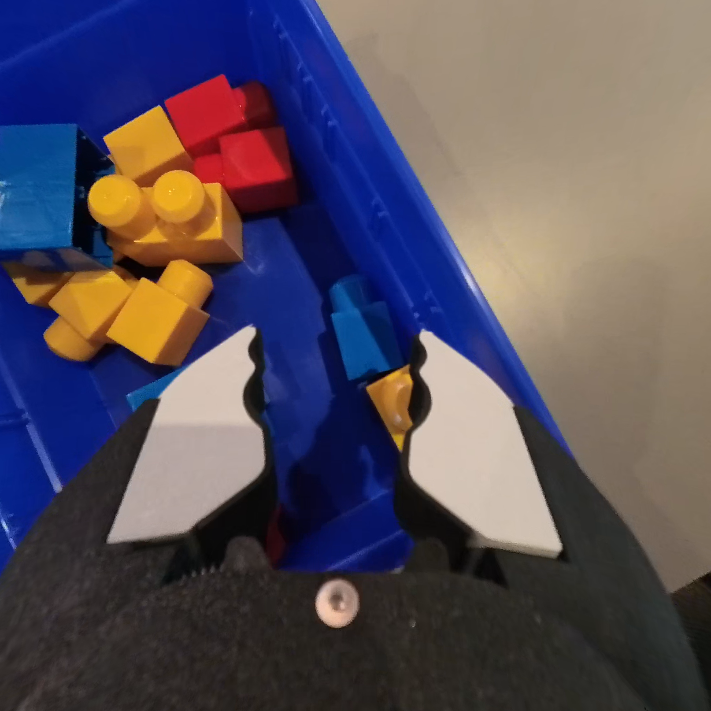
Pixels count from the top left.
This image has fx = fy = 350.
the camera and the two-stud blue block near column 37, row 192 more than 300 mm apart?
no
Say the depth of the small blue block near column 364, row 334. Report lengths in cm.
The small blue block near column 364, row 334 sits about 19.1 cm away.
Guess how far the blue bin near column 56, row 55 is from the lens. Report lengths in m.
The camera is 0.160 m from the blue bin near column 56, row 55.
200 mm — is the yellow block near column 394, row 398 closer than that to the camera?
yes
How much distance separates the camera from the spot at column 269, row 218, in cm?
That's 22.7 cm.
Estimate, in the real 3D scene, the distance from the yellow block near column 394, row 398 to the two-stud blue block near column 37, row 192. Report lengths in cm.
Best guess: 19.6 cm.
